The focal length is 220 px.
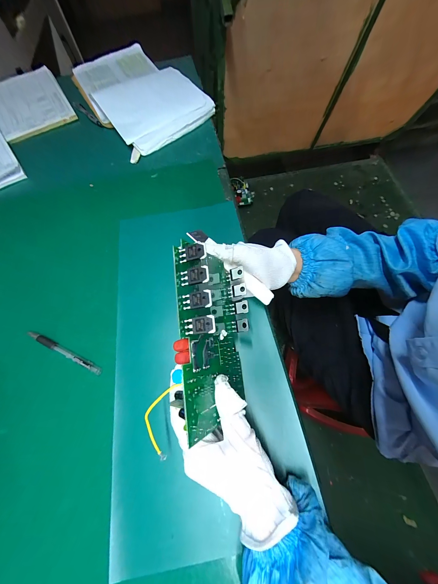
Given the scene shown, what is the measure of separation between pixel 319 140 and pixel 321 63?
1.022 feet

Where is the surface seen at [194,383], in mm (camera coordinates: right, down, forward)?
(-21, 79, 193)

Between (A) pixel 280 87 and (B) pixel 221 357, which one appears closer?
(B) pixel 221 357

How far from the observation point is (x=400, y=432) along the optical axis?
1.106ft

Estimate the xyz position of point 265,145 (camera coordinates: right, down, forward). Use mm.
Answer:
(204, -641, 979)

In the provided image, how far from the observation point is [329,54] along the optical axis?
0.697m

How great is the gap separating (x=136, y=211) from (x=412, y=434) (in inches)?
24.07

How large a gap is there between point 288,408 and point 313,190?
42.96 inches

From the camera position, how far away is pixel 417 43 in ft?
2.362

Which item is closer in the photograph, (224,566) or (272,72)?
(224,566)

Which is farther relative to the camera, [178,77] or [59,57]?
[59,57]

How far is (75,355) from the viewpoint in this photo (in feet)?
1.043

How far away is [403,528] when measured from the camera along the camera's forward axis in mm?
754

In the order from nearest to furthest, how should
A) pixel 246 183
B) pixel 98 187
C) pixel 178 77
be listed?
pixel 98 187 → pixel 178 77 → pixel 246 183

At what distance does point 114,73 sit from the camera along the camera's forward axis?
62.2 cm

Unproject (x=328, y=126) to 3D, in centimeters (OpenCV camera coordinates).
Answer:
(45.4, -68.8, 92.8)

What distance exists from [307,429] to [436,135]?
78.21 inches

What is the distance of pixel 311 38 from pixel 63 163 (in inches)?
29.85

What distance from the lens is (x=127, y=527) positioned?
9.12 inches

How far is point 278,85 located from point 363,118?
1.379 ft

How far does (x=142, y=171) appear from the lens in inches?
18.74

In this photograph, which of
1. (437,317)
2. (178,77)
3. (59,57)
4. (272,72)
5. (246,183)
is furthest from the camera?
(59,57)

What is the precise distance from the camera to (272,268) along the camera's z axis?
307mm
